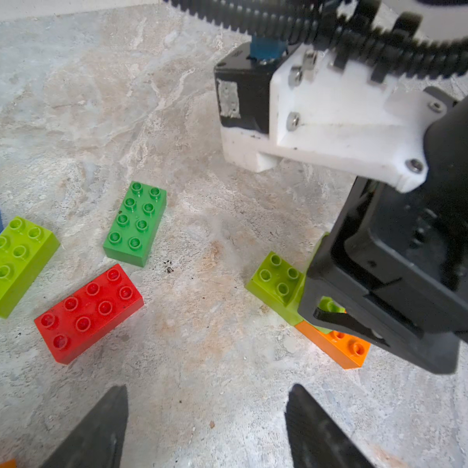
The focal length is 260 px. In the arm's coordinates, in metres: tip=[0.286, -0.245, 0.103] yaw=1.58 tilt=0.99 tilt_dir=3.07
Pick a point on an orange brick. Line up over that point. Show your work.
Orange brick: pixel (344, 346)
Where the gripper would land: (191, 398)
Offset right in the picture: about 0.104 m
Offset up in the picture: about 0.029 m
Picture right, in the arm's axes = (cos(yaw), sin(yaw)) = (cos(1.58), sin(1.58)) = (-0.009, 1.000)
Picture up, in the arm's axes = (-sin(yaw), cos(yaw)) = (-1.000, -0.009)
Move = offset right * picture right + offset up * picture up = 0.104 * (-0.009, 1.000) + 0.029 * (-1.000, -0.009) = (-0.030, 0.104) m
Goal = tip + move = (0.286, -0.245) + (-0.030, 0.104) = (0.256, -0.141) m
Length of the move = sqrt((-0.030)^2 + 0.104^2) = 0.108 m
Lined up to begin with (within 0.02 m)? 0.108 >= 0.02, so no
